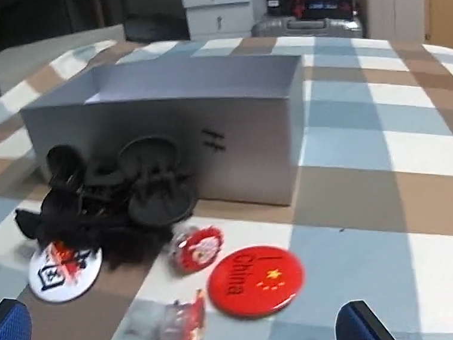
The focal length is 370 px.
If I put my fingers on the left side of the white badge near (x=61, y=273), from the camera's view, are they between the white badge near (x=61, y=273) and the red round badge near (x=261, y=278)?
no
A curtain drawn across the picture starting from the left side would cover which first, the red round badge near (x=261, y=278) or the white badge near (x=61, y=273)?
the white badge
